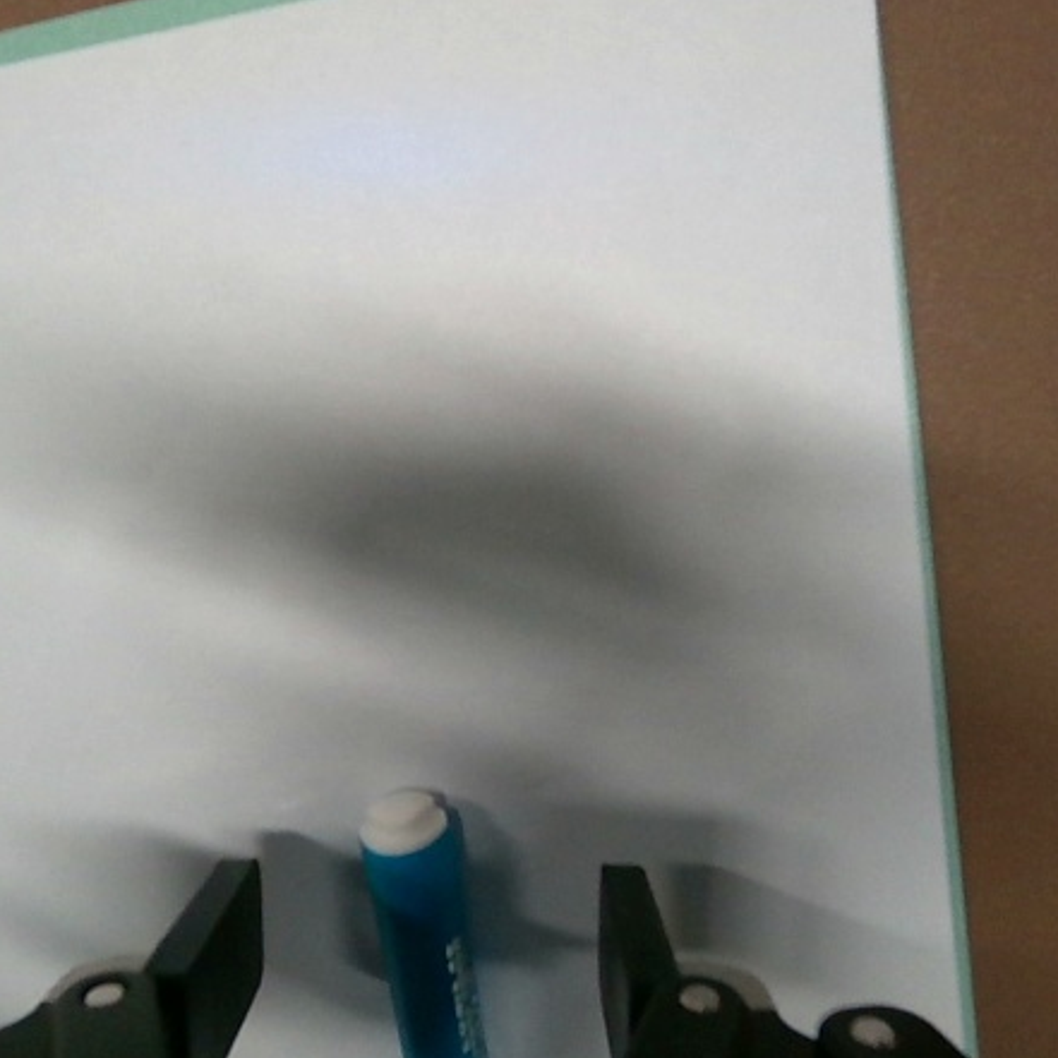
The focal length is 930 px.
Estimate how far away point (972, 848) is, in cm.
16.4
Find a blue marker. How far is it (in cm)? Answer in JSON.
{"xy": [433, 970], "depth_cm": 16.0}
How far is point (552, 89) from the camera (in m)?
0.14
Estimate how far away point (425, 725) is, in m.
0.16
